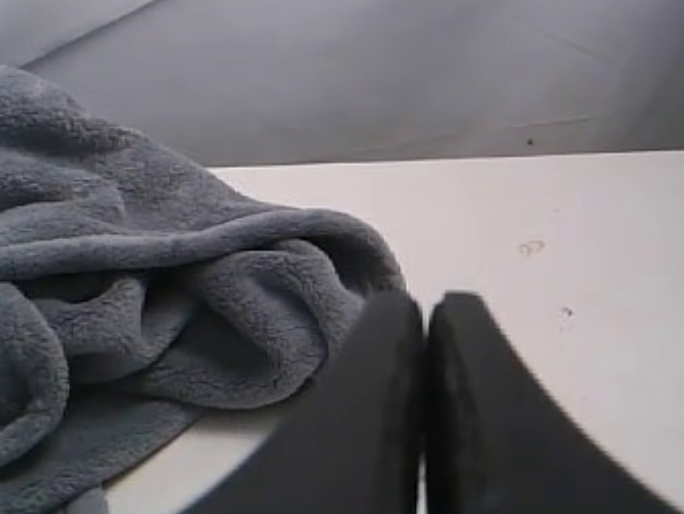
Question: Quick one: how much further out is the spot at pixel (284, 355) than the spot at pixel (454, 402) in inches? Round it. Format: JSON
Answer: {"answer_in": 14}

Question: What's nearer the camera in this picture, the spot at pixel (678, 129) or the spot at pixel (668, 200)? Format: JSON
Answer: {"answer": "spot at pixel (668, 200)"}

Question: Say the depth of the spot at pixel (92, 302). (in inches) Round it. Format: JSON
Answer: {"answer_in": 17}

